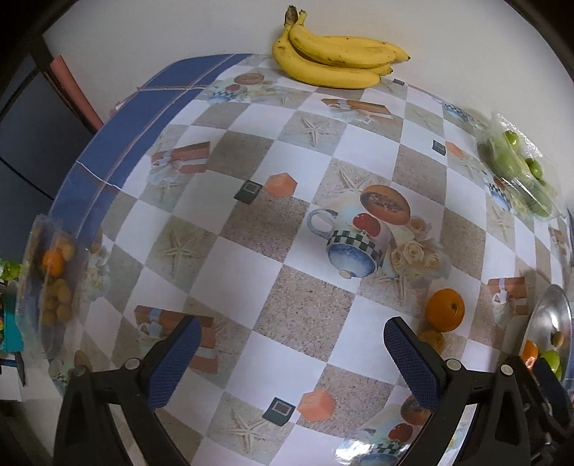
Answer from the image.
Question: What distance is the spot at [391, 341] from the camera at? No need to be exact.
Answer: Looks like 0.10 m.

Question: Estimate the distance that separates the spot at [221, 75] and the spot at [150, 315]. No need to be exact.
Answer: ~0.40 m

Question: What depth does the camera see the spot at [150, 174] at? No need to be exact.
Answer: The camera is 0.23 m from the spot at [150, 174].

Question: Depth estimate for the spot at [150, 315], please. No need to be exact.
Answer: Estimated at 0.18 m.

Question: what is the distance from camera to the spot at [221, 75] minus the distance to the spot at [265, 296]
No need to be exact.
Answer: Close to 0.11 m.

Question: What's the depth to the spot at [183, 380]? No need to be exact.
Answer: 0.16 m.

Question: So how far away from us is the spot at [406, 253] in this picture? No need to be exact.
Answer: The depth is 0.18 m.

